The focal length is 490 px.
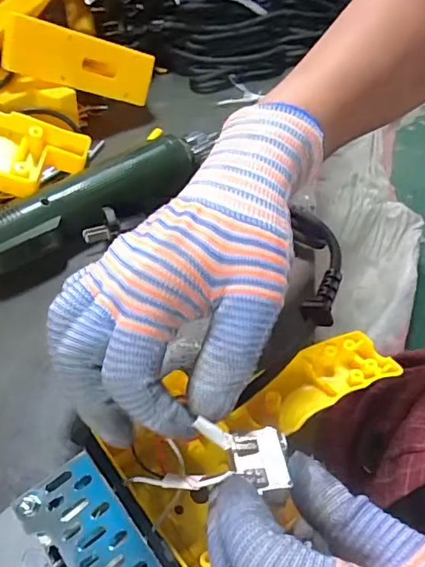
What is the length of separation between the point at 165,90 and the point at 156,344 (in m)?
0.400

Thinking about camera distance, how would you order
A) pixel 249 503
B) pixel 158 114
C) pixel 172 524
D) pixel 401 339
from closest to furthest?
pixel 249 503, pixel 172 524, pixel 158 114, pixel 401 339

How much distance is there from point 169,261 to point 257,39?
41.6 centimetres

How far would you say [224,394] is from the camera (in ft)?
0.671

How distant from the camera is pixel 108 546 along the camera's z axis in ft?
0.697

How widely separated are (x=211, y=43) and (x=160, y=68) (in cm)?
5.8

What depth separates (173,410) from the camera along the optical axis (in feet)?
0.650

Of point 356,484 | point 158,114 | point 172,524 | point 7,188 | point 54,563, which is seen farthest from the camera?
point 158,114

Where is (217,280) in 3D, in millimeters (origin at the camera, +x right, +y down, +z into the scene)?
(2, -1, 203)

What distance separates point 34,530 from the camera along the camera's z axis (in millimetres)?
216

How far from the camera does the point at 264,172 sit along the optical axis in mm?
220

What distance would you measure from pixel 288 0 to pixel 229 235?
17.64 inches

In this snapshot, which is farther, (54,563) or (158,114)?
(158,114)

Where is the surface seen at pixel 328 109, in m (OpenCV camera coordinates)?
(0.052, -0.079, 0.243)

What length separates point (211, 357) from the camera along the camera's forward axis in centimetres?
20.3

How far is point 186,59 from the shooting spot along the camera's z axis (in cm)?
53.5

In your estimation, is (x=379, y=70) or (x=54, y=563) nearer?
(x=54, y=563)

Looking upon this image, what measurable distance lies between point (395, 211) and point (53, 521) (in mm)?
1319

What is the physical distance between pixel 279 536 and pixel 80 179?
286mm

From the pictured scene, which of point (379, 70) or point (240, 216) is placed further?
point (379, 70)

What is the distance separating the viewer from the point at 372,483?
0.377 metres

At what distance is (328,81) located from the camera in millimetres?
244

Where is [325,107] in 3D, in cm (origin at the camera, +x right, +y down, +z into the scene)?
(5.1, -8.0, 24.2)
